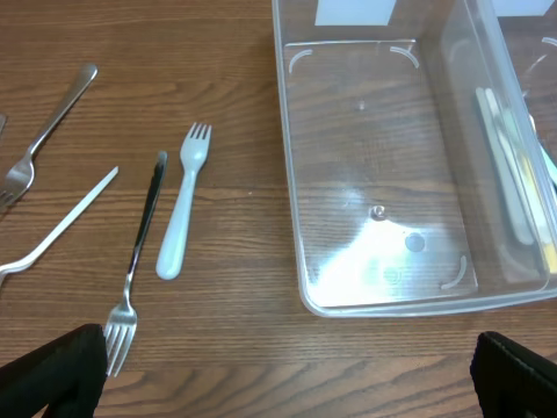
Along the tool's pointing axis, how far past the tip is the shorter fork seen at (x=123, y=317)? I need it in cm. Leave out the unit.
17
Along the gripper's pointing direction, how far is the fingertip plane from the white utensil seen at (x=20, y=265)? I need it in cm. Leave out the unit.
20
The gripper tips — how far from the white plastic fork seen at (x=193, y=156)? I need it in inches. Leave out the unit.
12
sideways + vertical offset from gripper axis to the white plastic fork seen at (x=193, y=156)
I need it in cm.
9 left, 4 down
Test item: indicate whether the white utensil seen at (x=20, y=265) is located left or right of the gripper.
left
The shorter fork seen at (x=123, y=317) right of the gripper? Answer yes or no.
No
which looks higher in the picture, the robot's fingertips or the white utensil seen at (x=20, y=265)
The white utensil seen at (x=20, y=265)
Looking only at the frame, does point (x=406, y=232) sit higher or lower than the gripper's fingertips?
Higher
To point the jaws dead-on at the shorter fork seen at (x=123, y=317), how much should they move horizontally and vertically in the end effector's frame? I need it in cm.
14 left, 15 down
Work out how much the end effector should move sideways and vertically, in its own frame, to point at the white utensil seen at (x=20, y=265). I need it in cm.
23 left, 11 down
